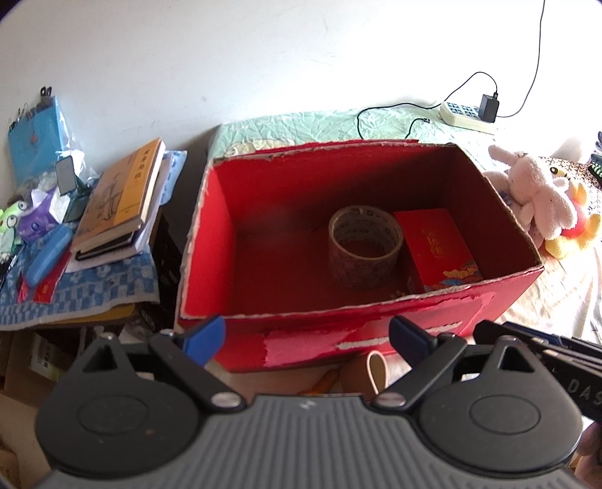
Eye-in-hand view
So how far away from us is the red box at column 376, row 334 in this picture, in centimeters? It's roughly 21.0 centimeters from the lens.
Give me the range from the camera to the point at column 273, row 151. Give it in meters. Roughly 0.288 meters from the viewpoint.
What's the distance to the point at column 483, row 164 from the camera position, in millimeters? It's about 494 millimeters away.
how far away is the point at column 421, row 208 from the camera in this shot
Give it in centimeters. Estimated at 37.3 centimeters.
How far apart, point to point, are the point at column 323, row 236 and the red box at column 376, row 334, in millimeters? Best guess: 191 millimeters.
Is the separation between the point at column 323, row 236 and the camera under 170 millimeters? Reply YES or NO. NO
